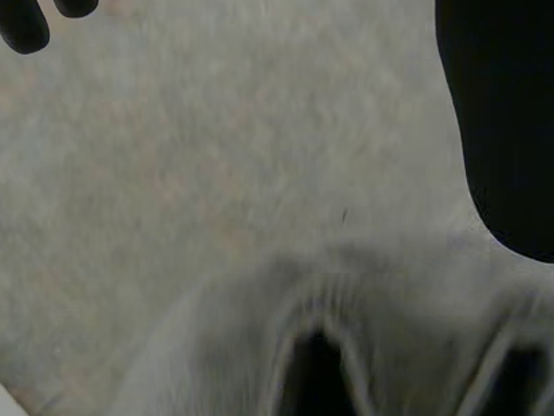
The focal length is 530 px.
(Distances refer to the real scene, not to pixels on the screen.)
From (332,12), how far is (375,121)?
4.43 inches

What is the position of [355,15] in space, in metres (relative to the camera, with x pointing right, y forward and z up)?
(0.075, 0.502, 0.186)

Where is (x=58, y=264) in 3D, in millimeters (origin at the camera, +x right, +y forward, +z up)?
(-213, 499, -55)

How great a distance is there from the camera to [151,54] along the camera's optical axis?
0.48 metres

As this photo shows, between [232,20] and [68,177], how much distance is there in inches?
8.54

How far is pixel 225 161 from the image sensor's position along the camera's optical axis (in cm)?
50.5

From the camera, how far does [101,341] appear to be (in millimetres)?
514

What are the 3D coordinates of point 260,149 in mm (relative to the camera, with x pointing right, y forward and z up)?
(-17, 507, 57)

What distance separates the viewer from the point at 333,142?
514 mm

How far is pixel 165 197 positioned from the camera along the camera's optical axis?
0.50 m

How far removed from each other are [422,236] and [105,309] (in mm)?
321

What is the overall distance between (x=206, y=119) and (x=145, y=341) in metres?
0.23

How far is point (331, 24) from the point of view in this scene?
1.640ft

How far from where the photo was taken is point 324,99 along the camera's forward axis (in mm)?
508

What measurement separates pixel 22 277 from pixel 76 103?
0.582ft

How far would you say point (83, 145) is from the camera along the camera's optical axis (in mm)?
487

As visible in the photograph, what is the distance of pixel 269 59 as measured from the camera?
0.50 meters

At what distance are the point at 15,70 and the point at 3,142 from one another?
0.229ft
